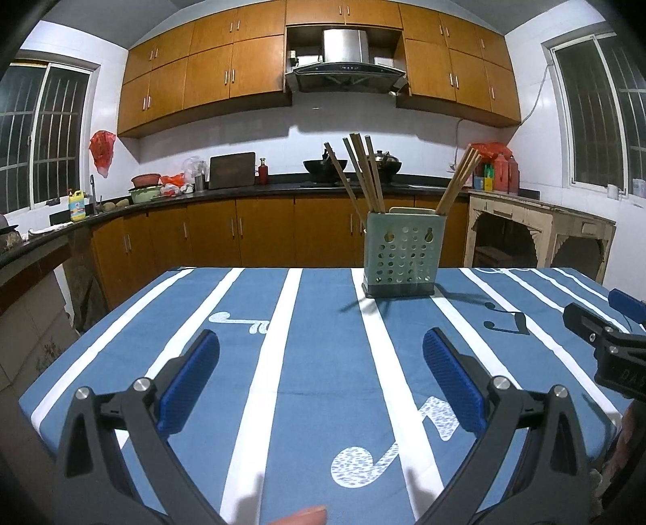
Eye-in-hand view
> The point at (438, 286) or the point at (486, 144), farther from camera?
point at (486, 144)
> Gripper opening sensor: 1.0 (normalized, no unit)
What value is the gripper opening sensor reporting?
The gripper opening sensor reads 1.0 (normalized).
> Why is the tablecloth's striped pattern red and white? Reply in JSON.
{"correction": "The tablecloth is not red and white; it is blue with white stripes."}
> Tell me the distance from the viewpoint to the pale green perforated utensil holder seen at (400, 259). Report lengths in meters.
0.39
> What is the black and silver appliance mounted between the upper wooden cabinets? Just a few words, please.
A range hood
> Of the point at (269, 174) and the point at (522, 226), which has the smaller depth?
point at (522, 226)
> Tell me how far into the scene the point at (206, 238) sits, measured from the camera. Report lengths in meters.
1.56
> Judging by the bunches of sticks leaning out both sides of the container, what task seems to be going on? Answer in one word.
Sorting
